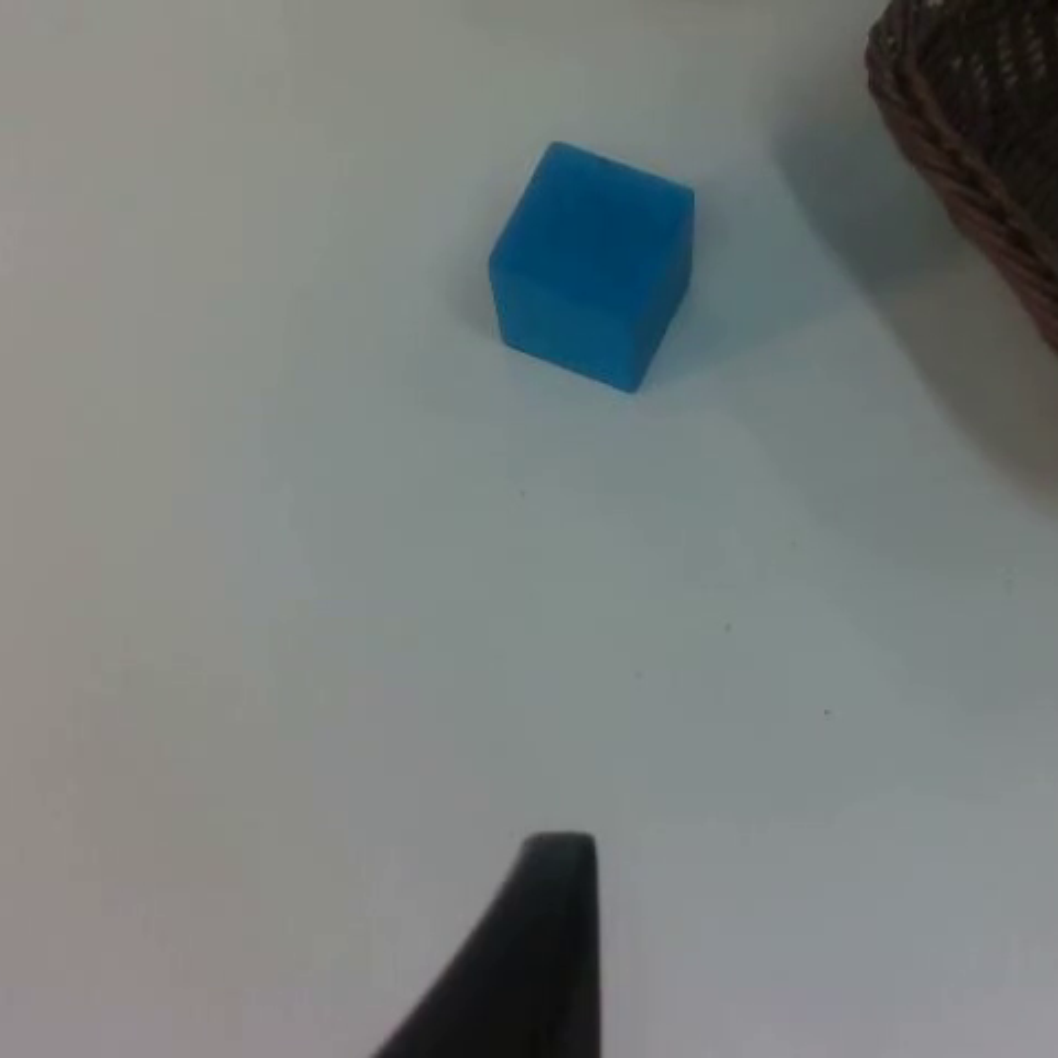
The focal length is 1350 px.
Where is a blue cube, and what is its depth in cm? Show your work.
Pixel: (591, 265)
Endpoints: (554, 362), (629, 167)
Apparent size = √((629 − 554)² + (362 − 167)²) = 209 px
Physical size ≈ 6.6 cm
Distance from the camera = focal length × physical size / apparent size = 1350 × 6.6 / 209 = 42.6 cm
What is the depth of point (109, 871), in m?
0.39
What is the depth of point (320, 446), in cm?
44.1
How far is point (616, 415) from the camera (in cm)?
44.5
